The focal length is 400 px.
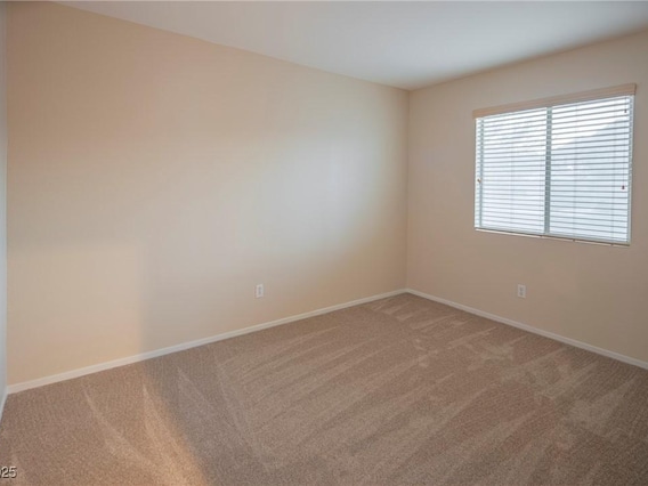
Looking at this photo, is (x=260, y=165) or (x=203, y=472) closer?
(x=203, y=472)

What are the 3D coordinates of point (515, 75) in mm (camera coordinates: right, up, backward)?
(1762, 1544, -3702)

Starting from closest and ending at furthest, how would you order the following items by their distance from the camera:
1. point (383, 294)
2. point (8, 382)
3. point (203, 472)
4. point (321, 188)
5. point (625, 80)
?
point (203, 472), point (8, 382), point (625, 80), point (321, 188), point (383, 294)

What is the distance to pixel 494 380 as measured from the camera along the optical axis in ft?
9.13

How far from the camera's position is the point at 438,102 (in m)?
4.41

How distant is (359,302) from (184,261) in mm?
2097

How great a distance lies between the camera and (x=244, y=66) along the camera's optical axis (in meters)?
3.36

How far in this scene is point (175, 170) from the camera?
3.08 metres

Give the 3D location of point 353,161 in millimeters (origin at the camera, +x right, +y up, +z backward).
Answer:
(311, 880, -4291)

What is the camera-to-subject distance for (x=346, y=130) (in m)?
4.19

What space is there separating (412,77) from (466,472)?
11.8 ft

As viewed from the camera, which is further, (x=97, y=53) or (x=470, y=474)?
(x=97, y=53)

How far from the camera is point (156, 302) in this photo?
122 inches

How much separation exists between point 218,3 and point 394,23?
1186mm

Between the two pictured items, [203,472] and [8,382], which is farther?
[8,382]

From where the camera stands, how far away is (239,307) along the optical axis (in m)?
3.57

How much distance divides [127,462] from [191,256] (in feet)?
5.32

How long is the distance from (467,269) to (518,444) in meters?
2.36

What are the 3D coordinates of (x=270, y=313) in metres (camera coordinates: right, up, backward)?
(-0.51, -0.67, -3.80)

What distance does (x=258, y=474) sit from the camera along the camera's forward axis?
1883 mm

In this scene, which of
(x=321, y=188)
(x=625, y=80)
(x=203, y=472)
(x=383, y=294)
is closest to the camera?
(x=203, y=472)

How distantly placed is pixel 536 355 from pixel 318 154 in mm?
2618

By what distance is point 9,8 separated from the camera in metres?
2.39
